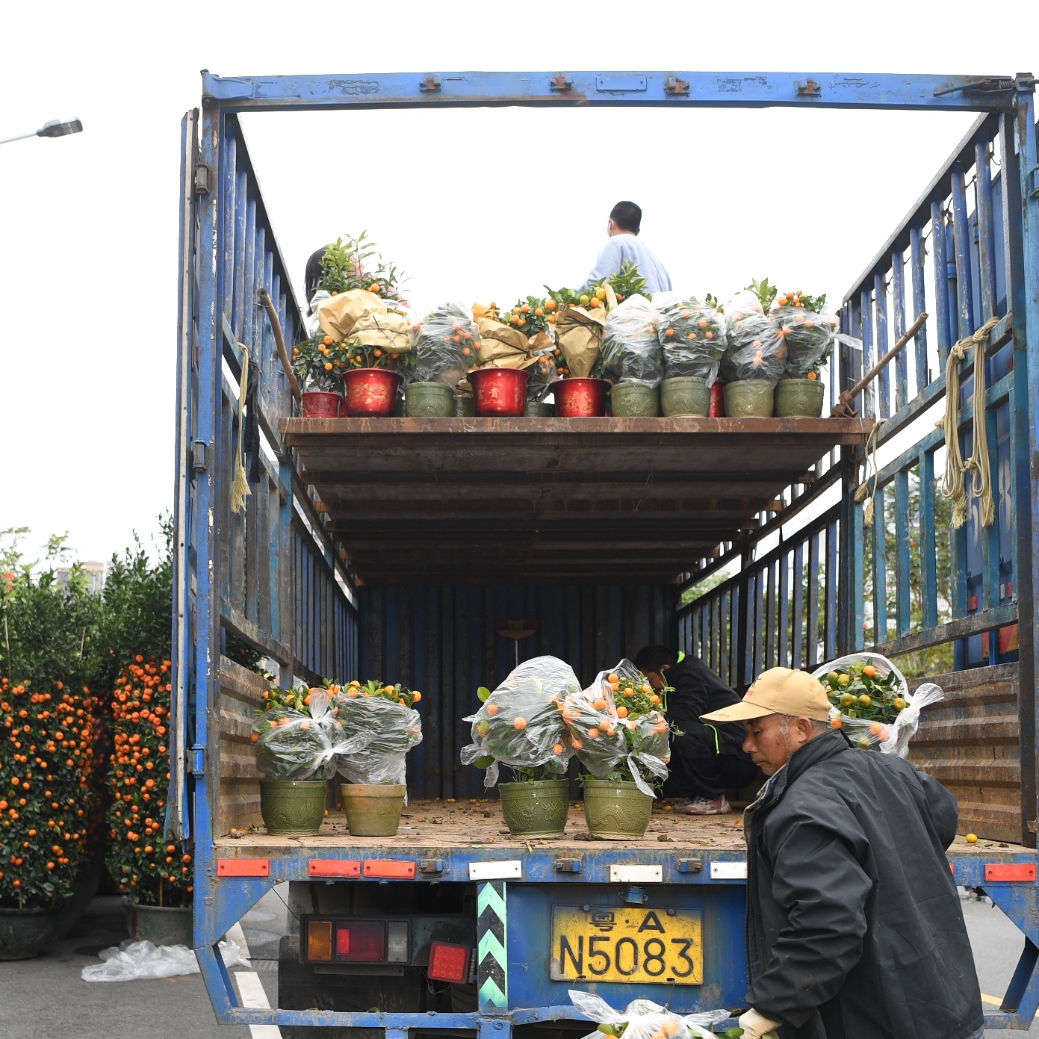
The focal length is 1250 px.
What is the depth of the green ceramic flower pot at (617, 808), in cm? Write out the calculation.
Endpoints: (584, 808), (651, 808)
Physical size: about 25.1 cm
Size in the image = 651 - 584 = 67 px
Depth = focal length * physical size / size in the image = 1250 * 25.1 / 67 = 468.3 cm
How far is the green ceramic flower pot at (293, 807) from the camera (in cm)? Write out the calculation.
Endpoints: (260, 807), (326, 807)
Physical size: about 25.3 cm
Size in the image = 326 - 260 = 66 px
Depth = focal length * physical size / size in the image = 1250 * 25.3 / 66 = 479.2 cm
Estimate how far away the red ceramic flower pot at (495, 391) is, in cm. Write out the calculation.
Endpoints: (468, 376), (529, 376)
Physical size: about 28.3 cm
Size in the image = 529 - 468 = 61 px
Depth = focal length * physical size / size in the image = 1250 * 28.3 / 61 = 579.9 cm
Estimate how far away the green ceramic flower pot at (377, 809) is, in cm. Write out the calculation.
Endpoints: (342, 804), (405, 804)
Physical size: about 24.1 cm
Size in the image = 405 - 342 = 63 px
Depth = focal length * physical size / size in the image = 1250 * 24.1 / 63 = 478.2 cm
